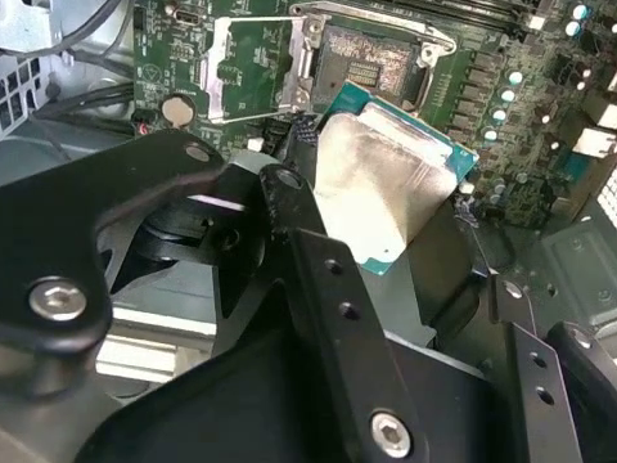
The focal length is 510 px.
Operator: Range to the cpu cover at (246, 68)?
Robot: 32.1 centimeters
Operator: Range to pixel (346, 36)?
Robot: 30.0 centimeters
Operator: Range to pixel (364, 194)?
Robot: 14.7 centimeters
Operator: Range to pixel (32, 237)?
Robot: 6.9 centimeters
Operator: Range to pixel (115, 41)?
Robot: 33.1 centimeters
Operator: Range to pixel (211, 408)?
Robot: 6.4 centimeters
